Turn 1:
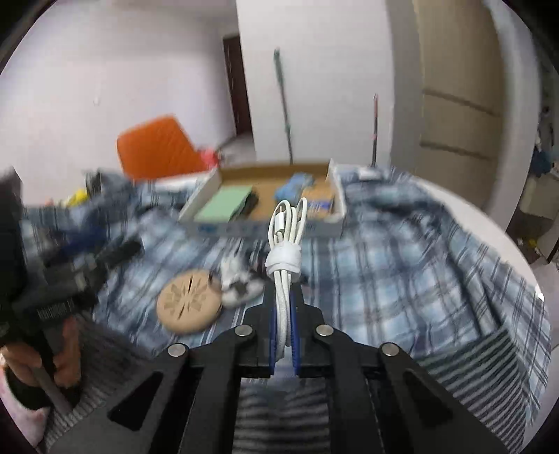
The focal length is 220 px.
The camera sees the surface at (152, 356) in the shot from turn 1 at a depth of 160 millimeters.
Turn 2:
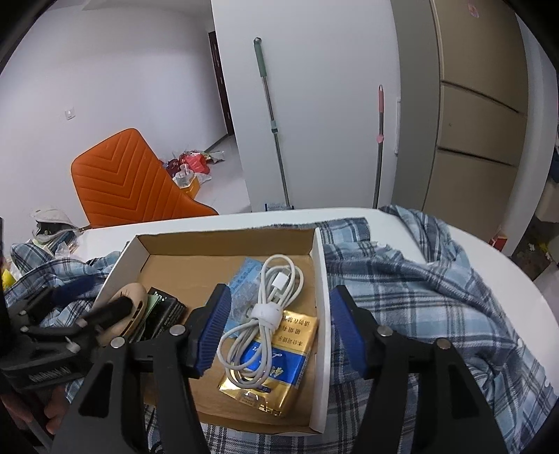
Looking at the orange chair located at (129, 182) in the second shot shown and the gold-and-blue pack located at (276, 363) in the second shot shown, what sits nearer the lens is the gold-and-blue pack.
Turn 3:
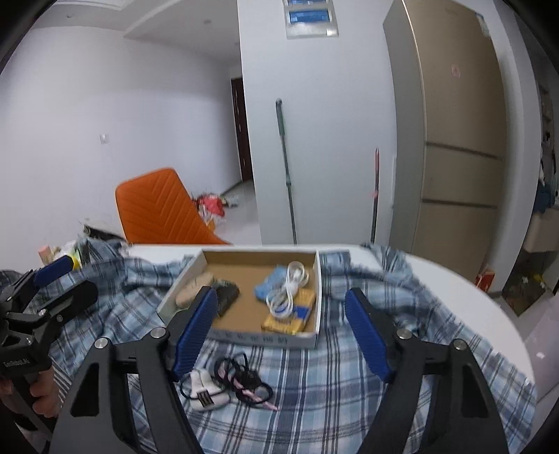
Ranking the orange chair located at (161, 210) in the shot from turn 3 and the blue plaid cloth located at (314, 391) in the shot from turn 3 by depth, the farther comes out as the orange chair.
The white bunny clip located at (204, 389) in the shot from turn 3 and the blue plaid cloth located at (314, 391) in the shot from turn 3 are 128 millimeters apart.
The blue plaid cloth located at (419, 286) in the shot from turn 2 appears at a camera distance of 154 millimeters.
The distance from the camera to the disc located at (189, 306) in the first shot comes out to 208 millimeters.
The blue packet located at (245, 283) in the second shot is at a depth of 189 millimeters.
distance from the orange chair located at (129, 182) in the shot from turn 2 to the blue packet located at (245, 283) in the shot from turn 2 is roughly 805 millimeters
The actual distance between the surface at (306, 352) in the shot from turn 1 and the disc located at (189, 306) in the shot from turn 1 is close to 177 millimeters.
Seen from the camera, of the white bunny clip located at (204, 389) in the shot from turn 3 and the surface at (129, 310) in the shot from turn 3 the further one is the surface at (129, 310) in the shot from turn 3.
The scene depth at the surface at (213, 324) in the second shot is 88 millimeters.
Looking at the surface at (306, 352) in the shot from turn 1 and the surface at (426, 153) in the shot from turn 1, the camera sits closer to the surface at (306, 352) in the shot from turn 1.
